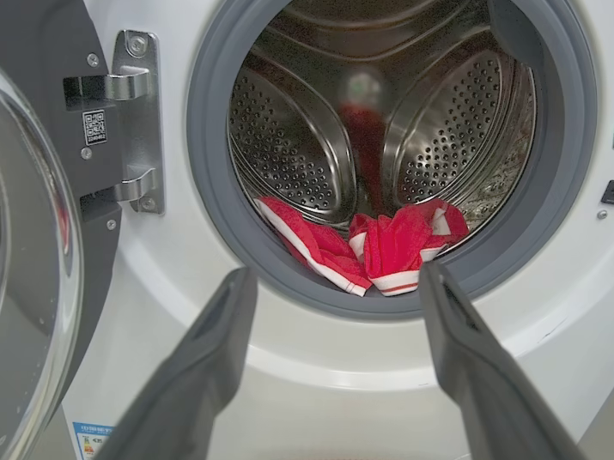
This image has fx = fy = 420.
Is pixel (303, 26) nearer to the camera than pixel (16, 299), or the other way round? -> pixel (16, 299)
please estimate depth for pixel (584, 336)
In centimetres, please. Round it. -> 39
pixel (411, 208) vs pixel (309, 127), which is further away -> pixel (309, 127)
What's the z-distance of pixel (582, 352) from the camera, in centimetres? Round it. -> 40
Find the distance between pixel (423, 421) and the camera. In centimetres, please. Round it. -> 45
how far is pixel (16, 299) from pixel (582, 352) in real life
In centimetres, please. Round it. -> 46
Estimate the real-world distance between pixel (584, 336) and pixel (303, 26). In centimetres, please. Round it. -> 51
